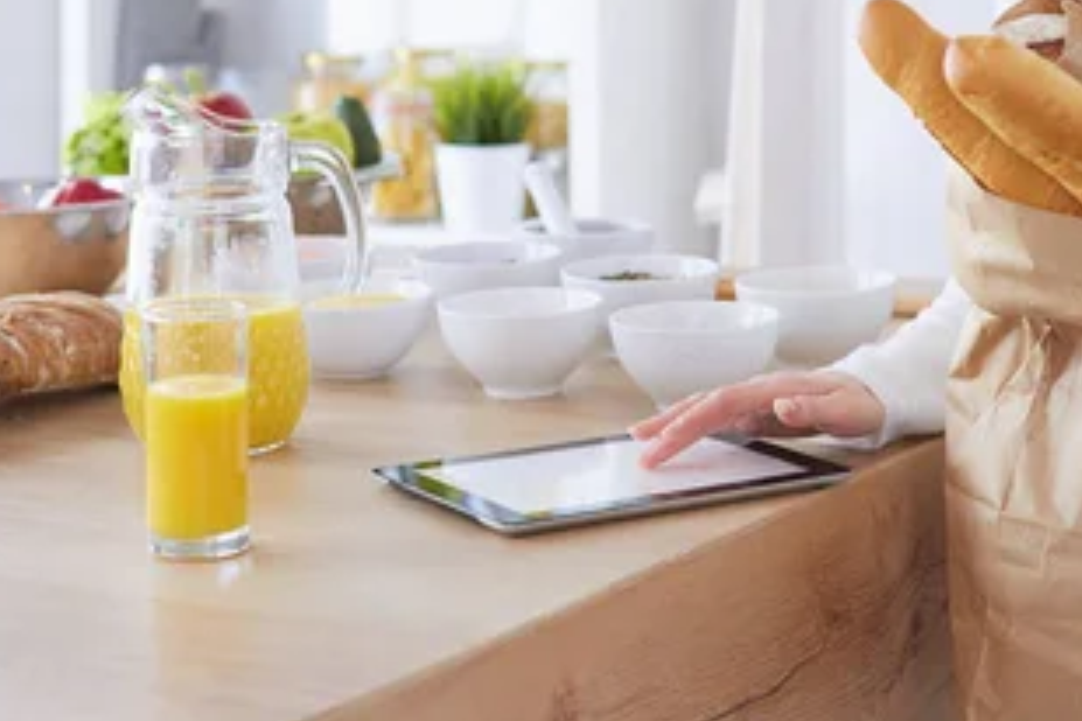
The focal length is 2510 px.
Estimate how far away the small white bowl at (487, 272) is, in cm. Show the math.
Endpoints: (413, 274), (560, 256)
Real size ≈ 11.6 cm
Size in the image = √((560 − 413)² + (274 − 256)²) = 148 px
Depth = focal length × real size ÷ size in the image = 2510 × 11.6 ÷ 148 = 196.7 cm
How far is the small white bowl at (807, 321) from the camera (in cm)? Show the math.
Endpoints: (735, 298), (895, 298)
Real size ≈ 12.0 cm
Size in the image = 895 − 735 = 160 px
Depth = focal length × real size ÷ size in the image = 2510 × 12.0 ÷ 160 = 188.2 cm
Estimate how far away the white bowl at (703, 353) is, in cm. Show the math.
Endpoints: (619, 364), (777, 312)
Real size ≈ 11.5 cm
Size in the image = √((777 − 619)² + (364 − 312)²) = 166 px
Depth = focal length × real size ÷ size in the image = 2510 × 11.5 ÷ 166 = 173.9 cm
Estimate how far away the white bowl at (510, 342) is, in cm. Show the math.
Endpoints: (435, 317), (605, 317)
Real size ≈ 12.0 cm
Size in the image = 605 − 435 = 170 px
Depth = focal length × real size ÷ size in the image = 2510 × 12.0 ÷ 170 = 177.2 cm
